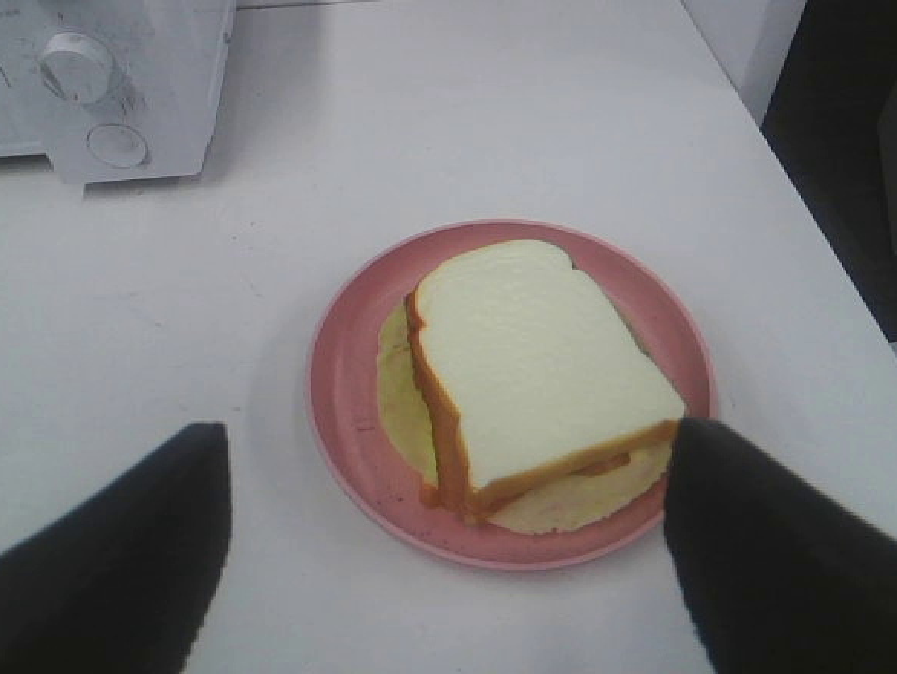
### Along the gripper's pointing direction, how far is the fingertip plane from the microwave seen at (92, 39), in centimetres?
35.9

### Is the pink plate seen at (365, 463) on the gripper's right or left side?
left

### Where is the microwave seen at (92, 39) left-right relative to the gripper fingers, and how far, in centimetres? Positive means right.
-19.4

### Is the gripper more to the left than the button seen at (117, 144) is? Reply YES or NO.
NO.

